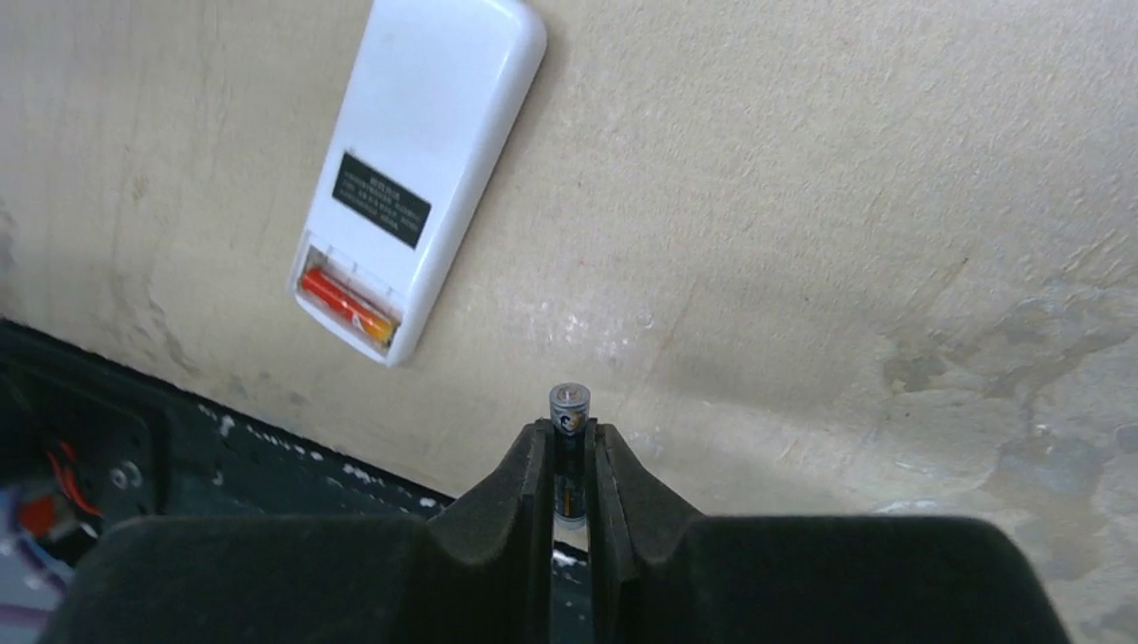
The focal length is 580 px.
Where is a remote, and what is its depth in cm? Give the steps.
Location: (418, 176)
Edges: (334, 131), (481, 195)
Span in the image = sqrt((481 - 334)^2 + (195 - 131)^2) = 160 px
Real span ≈ 5.4 cm
Distance = focal length * real span / span in the image = 580 * 5.4 / 160 = 19.6 cm
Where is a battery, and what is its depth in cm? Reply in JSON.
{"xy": [569, 400], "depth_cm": 14.0}
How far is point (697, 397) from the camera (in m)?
0.19
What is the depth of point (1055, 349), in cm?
15.5
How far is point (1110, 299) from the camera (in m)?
0.15
